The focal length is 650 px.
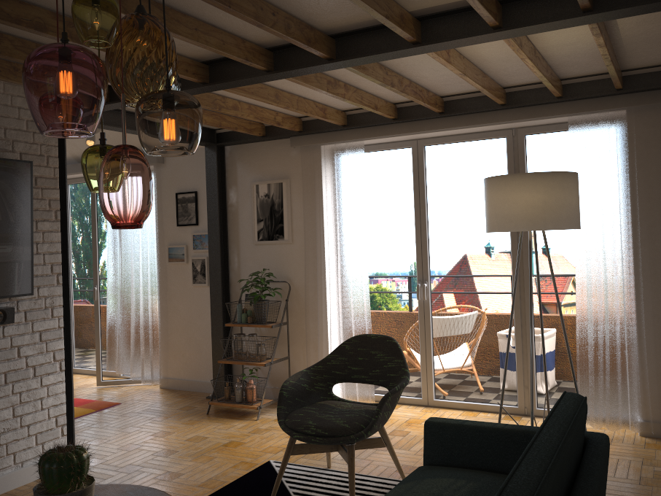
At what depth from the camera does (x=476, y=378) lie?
17.3 feet

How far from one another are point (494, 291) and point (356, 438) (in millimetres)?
2235

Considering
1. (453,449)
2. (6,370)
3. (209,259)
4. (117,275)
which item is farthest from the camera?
(117,275)

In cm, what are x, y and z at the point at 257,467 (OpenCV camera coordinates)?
(-47, 140, 417)

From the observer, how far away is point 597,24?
2.96 meters

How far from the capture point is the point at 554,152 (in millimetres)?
4936

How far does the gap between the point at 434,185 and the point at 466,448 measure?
289 centimetres

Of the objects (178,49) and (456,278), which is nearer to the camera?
(178,49)

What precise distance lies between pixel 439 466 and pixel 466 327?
257 cm

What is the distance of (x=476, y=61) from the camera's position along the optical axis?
3965 millimetres

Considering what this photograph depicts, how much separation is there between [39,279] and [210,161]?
2225 millimetres

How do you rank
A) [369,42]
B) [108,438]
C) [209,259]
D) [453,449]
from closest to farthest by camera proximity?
[453,449]
[369,42]
[108,438]
[209,259]

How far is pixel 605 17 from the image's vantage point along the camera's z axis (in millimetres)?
2780

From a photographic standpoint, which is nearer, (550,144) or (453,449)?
(453,449)

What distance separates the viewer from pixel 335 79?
14.0 ft

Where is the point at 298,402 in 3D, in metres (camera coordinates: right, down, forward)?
(-0.19, 0.91, 3.86)

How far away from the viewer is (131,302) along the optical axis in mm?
6599

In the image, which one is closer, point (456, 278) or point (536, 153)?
point (536, 153)

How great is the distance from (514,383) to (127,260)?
3.97 m

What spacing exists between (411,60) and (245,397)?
3.13m

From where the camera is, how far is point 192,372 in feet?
20.9

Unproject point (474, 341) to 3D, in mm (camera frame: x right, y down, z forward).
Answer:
(1165, 753, 5278)

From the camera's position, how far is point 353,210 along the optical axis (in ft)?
17.8
